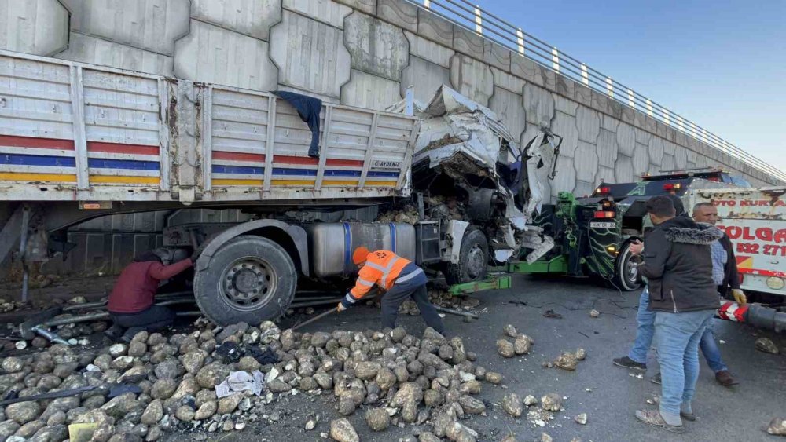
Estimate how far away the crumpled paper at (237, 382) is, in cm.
286.9
